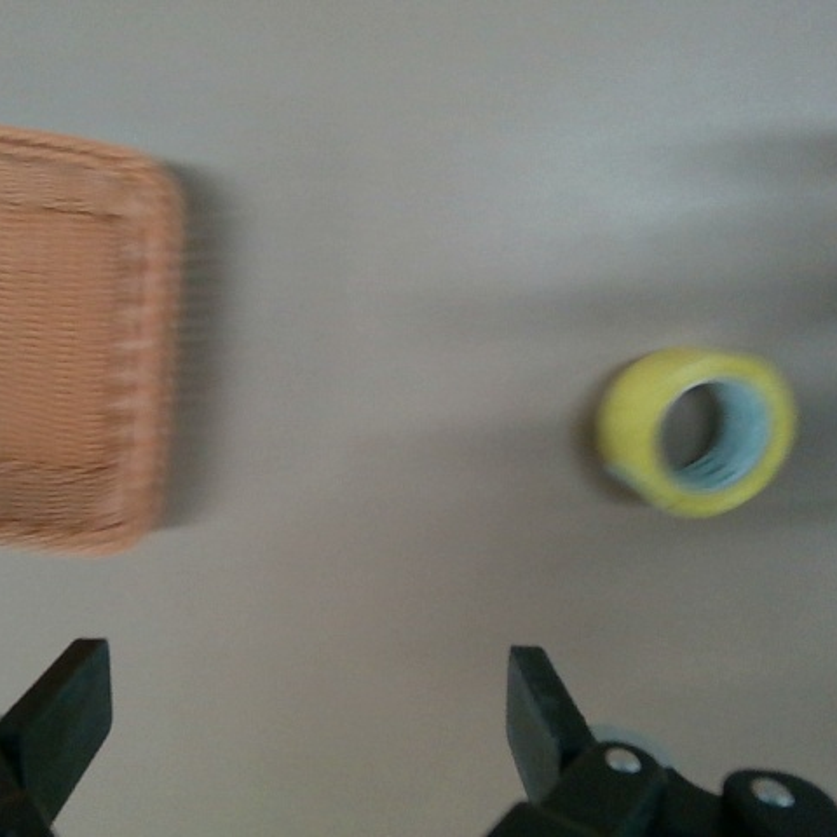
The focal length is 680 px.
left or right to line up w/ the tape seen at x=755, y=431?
right

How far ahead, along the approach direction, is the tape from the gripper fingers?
28.6 cm

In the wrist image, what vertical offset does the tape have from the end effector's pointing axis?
up: 3.4 cm

